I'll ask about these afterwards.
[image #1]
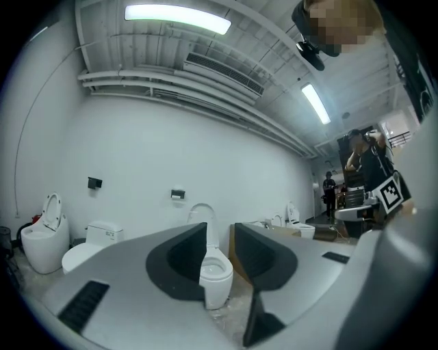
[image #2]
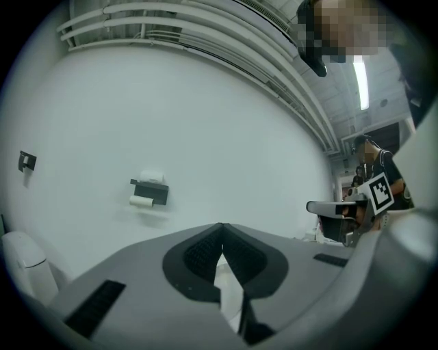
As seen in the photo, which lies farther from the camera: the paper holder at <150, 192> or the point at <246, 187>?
The point at <246, 187>.

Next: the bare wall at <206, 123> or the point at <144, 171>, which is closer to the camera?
The point at <144, 171>.

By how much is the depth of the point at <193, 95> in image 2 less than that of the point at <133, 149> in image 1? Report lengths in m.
0.47m.

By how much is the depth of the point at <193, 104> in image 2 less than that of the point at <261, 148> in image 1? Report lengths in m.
1.54m.

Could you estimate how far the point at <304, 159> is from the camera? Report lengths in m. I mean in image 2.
1.34m.

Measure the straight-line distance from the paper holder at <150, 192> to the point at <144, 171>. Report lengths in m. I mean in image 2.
0.10m.

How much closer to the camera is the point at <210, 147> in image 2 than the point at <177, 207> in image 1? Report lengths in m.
0.61m.

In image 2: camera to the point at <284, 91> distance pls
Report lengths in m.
1.13m.

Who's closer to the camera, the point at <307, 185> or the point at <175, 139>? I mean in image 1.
The point at <175, 139>.

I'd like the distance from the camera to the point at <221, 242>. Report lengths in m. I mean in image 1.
1.39m.

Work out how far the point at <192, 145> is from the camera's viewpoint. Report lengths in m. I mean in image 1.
1.51m.

